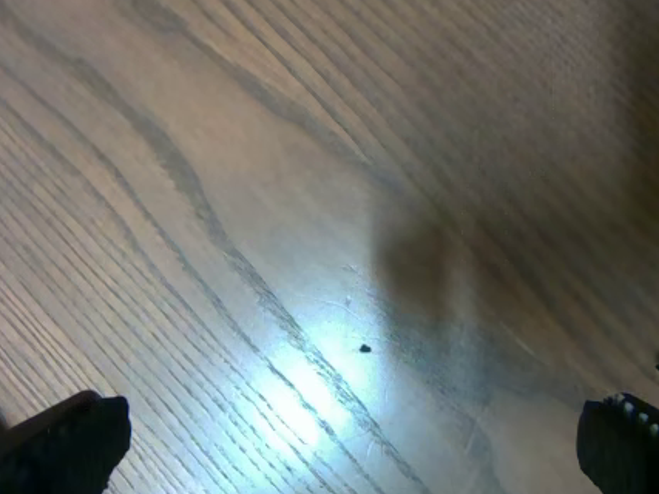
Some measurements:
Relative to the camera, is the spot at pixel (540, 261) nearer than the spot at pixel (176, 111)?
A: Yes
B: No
A
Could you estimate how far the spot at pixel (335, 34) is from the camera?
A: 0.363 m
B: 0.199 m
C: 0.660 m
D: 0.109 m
B
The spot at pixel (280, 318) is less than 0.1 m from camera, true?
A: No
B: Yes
A
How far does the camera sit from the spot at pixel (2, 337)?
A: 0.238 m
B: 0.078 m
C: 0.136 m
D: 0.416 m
A
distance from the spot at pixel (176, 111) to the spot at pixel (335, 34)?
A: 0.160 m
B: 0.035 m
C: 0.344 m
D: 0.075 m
D
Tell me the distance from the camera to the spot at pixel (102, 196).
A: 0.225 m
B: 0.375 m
A
